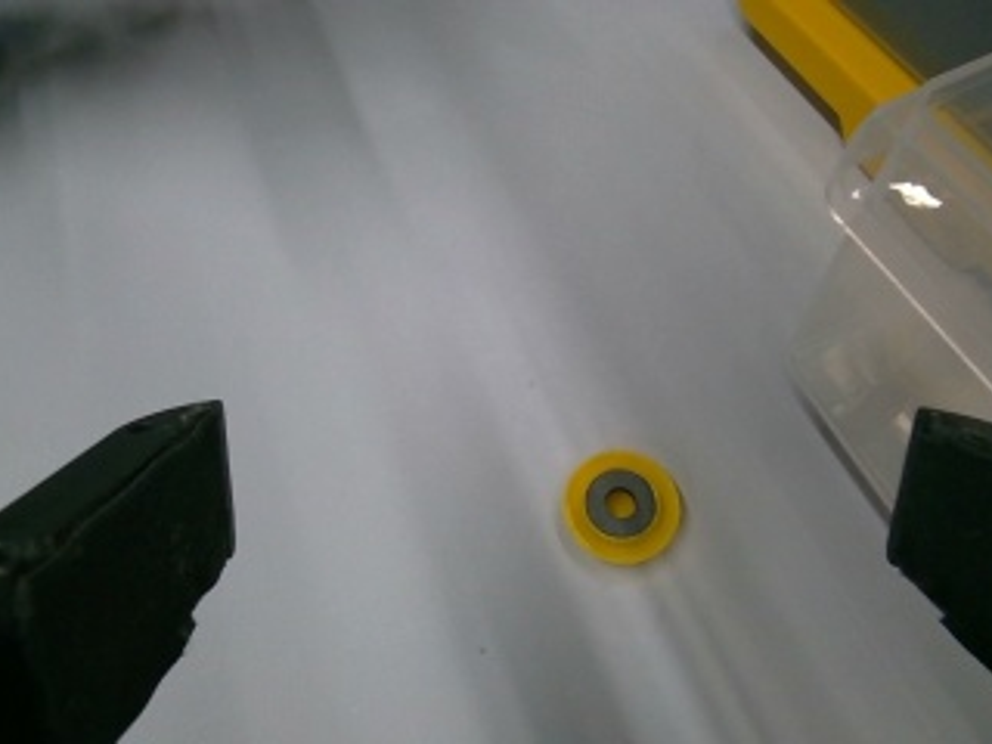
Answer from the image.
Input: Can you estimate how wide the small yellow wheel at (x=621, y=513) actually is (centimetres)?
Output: 3.0cm.
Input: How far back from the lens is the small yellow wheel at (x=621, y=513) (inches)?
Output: 6.9in.
